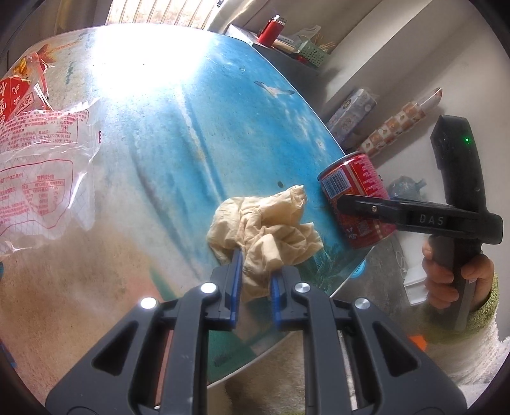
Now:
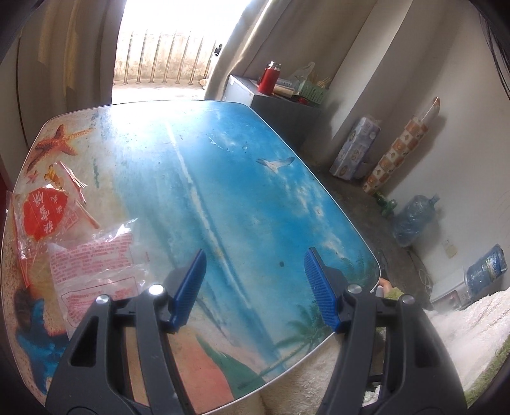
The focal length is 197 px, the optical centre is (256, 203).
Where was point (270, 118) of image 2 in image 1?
hidden
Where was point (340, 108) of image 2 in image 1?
[339, 74]
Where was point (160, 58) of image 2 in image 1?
[157, 7]
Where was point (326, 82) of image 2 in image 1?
[329, 47]
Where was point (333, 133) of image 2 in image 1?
[328, 97]
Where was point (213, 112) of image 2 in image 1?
[211, 39]
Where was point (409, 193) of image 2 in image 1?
[395, 173]
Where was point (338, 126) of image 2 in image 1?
[334, 91]
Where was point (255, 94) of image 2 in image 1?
[254, 43]
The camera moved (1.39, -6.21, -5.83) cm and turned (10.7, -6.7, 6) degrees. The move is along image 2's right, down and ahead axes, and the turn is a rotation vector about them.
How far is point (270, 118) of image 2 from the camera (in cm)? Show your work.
Match in image 1: hidden, so can't triangulate
Estimated depth ≈ 105.6 cm
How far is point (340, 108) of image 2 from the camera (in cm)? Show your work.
Match in image 1: (339, 74)
Lens distortion: too large to triangulate
Estimated depth ≈ 118.8 cm
